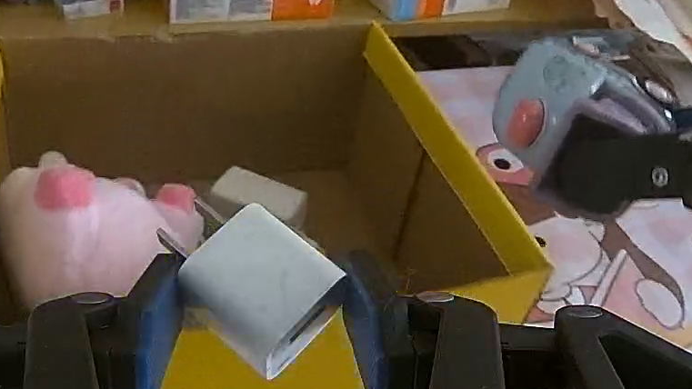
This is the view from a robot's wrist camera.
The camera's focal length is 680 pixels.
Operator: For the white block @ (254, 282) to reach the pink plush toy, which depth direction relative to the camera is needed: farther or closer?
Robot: farther
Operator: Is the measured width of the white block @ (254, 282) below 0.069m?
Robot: Yes
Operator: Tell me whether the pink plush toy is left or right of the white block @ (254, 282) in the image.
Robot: left
